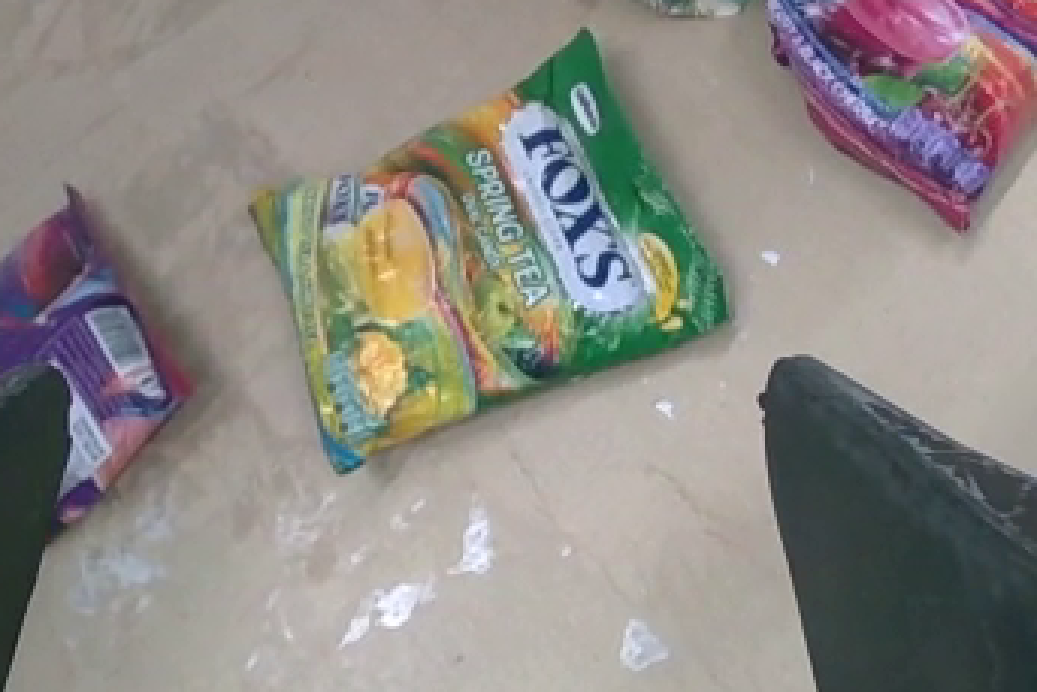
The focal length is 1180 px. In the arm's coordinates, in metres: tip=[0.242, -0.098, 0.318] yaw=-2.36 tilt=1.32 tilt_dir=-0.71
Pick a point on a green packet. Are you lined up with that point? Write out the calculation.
Green packet: pixel (512, 252)
Where the gripper would land if lowered straight down: (691, 644)
Error right in the picture ≈ -0.052 m
Error up in the picture ≈ 0.141 m
Picture right, in the arm's axes = (cos(yaw), sin(yaw)) = (cos(-2.36), sin(-2.36)) = (-0.710, -0.704)
Picture up, in the arm's axes = (-sin(yaw), cos(yaw)) = (0.704, -0.710)
Move = error right · picture right + error up · picture up = -0.052 · (-0.710, -0.704) + 0.141 · (0.704, -0.710) = (0.136, -0.064) m
Target = tip + move = (0.242, -0.098) + (0.136, -0.064) = (0.378, -0.162) m
Length of the move = √(0.136² + (-0.064)²) = 0.150 m
Lined up (within 0.02 m)? 0.150 ≥ 0.02, so no
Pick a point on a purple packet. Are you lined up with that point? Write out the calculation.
Purple packet: pixel (49, 306)
Where the gripper would land if lowered straight down: (691, 644)
Error right in the picture ≈ -0.250 m
Error up in the picture ≈ 0.137 m
Picture right, in the arm's axes = (cos(yaw), sin(yaw)) = (cos(-2.36), sin(-2.36)) = (-0.710, -0.704)
Picture up, in the arm's axes = (-sin(yaw), cos(yaw)) = (0.704, -0.710)
Move = error right · picture right + error up · picture up = -0.250 · (-0.710, -0.704) + 0.137 · (0.704, -0.710) = (0.274, 0.079) m
Target = tip + move = (0.242, -0.098) + (0.274, 0.079) = (0.516, -0.019) m
Length of the move = √(0.274² + 0.079²) = 0.285 m
Lined up (within 0.02 m)? 0.285 ≥ 0.02, so no
